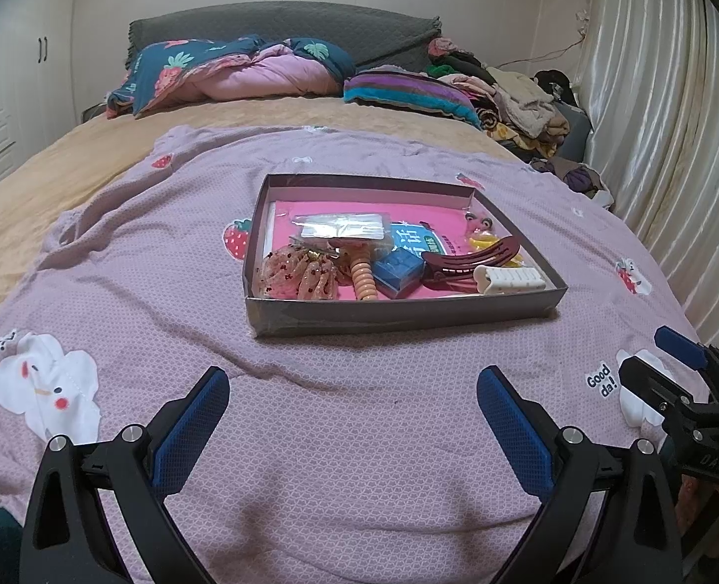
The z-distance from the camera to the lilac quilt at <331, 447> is 17.0 centimeters.
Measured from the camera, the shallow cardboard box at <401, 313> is 22.5 centimeters away.
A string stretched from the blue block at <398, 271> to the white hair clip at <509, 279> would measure 10.5 centimeters.
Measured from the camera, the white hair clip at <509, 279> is 25.6 centimeters away.
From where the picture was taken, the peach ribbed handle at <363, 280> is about 25.4 centimeters away.
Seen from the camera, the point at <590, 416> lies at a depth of 19.9 centimeters.
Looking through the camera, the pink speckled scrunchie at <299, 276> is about 24.1 centimeters away.
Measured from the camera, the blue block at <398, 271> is 26.2 centimeters away.
